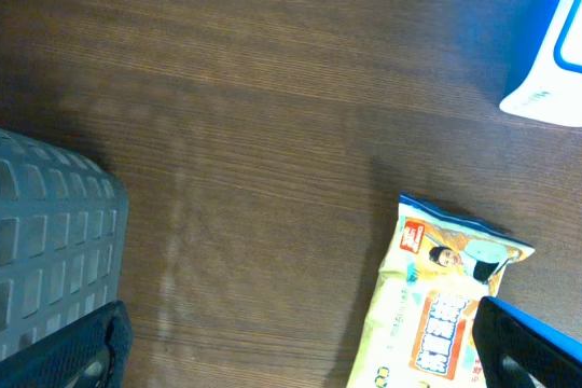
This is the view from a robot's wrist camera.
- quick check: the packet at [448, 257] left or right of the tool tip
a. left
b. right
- b. right
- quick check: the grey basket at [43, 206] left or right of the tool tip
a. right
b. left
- b. left
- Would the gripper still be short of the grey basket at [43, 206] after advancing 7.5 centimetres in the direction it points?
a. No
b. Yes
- b. Yes
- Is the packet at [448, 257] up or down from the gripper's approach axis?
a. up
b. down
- b. down
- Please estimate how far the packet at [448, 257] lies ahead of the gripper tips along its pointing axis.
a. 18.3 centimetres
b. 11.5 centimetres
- a. 18.3 centimetres
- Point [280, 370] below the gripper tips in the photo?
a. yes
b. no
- a. yes
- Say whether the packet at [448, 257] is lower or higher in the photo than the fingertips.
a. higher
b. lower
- a. higher
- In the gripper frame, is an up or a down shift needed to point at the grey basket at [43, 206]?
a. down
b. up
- a. down
